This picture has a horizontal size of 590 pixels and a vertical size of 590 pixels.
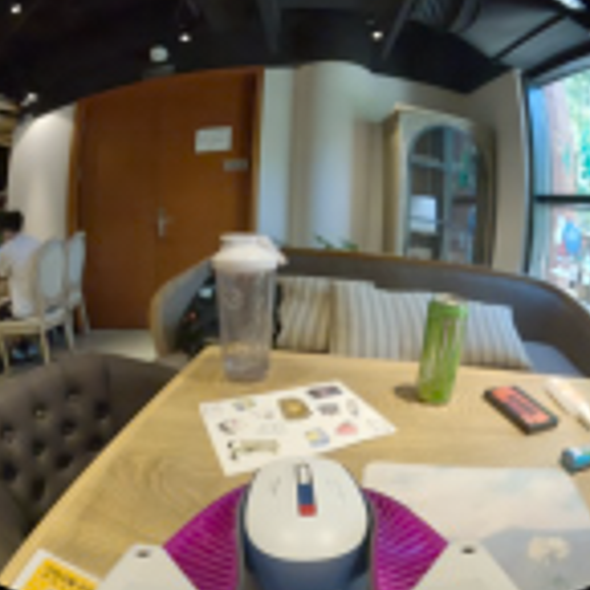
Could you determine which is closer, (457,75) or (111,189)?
(457,75)

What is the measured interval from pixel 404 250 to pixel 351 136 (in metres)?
1.085

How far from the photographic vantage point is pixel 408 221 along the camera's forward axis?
8.431 ft

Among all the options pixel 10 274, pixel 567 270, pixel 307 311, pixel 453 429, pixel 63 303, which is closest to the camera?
pixel 453 429

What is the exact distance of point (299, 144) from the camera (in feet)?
9.487

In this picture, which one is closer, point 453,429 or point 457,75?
point 453,429

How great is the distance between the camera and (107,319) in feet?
10.726

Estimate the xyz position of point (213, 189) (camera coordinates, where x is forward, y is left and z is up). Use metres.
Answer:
(3.076, 0.724, 0.978)

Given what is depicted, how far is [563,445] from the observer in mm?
350

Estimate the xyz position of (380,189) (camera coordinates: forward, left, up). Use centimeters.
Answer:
(290.7, -71.7, 92.7)

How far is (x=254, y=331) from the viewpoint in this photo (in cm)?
51.8

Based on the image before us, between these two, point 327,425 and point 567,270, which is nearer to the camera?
point 327,425

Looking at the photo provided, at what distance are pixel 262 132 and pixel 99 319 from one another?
2.391m

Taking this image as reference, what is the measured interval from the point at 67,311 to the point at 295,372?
2.658 meters

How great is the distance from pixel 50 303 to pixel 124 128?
1.869m

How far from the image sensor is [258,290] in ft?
1.658

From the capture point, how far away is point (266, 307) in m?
0.524

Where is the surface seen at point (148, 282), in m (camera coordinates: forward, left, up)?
(3.206, 1.389, 0.157)

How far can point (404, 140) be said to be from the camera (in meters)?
2.461

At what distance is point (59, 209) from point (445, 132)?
3.605 meters

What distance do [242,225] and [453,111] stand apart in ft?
7.712

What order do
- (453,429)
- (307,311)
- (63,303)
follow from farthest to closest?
1. (63,303)
2. (307,311)
3. (453,429)

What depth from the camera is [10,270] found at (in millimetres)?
1935
